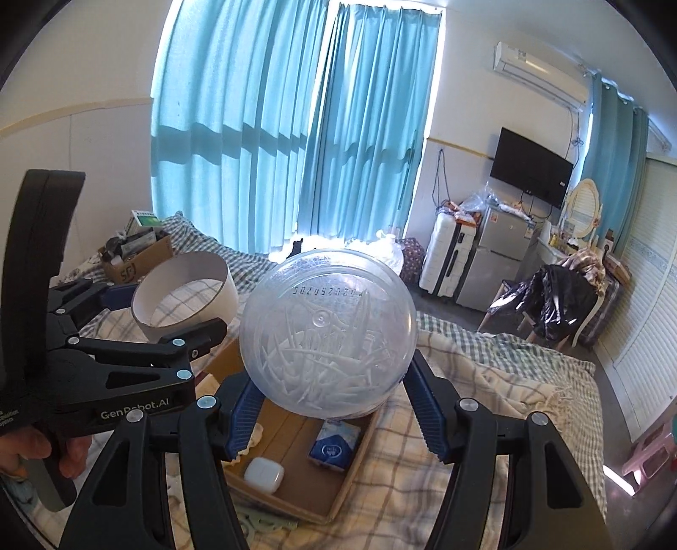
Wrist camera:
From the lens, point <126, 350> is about 0.091 m away.
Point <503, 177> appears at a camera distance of 1.613 m.
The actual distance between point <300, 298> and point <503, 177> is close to 2.171 m.
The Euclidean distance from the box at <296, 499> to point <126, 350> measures 0.295 m.
